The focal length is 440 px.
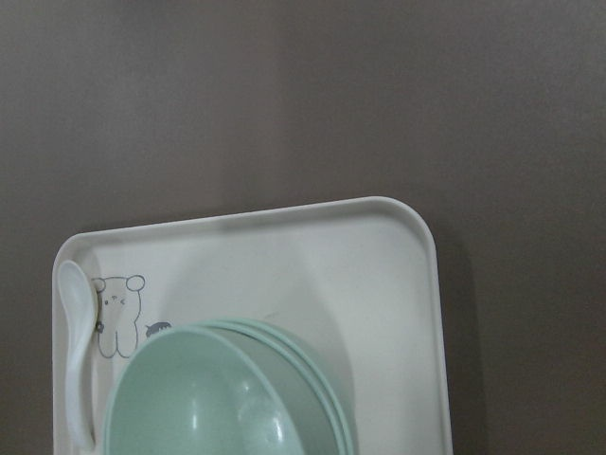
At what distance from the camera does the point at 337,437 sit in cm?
20.9

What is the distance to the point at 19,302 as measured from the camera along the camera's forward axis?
393 millimetres

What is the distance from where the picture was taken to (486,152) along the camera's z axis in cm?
24.0

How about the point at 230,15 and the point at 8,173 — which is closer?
the point at 230,15

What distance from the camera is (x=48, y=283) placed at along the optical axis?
0.38 metres

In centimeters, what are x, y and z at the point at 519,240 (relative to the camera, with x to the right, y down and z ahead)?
(11.3, 0.7, 23.0)

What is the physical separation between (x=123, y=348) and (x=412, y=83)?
28.1 centimetres

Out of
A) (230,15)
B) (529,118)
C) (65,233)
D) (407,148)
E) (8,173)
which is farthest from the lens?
(8,173)

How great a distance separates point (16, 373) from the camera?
1.272 feet

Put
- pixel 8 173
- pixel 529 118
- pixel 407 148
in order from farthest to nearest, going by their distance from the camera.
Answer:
1. pixel 8 173
2. pixel 407 148
3. pixel 529 118

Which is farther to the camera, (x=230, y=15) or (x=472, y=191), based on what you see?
(x=230, y=15)

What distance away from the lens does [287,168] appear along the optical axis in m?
0.29

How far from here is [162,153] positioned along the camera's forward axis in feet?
1.10

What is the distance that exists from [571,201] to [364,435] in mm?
171

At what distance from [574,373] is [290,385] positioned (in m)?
0.14

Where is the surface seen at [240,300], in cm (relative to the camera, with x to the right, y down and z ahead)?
(-4.3, 5.1, 29.6)

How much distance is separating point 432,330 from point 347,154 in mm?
116

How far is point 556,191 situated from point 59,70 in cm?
40.9

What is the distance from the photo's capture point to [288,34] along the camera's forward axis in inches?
11.72

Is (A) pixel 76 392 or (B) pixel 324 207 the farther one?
(A) pixel 76 392

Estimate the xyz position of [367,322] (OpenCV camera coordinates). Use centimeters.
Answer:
(3.8, 5.7, 25.9)

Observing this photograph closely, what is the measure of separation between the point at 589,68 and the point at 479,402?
0.18m

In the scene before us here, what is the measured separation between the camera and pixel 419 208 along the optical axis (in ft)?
0.83
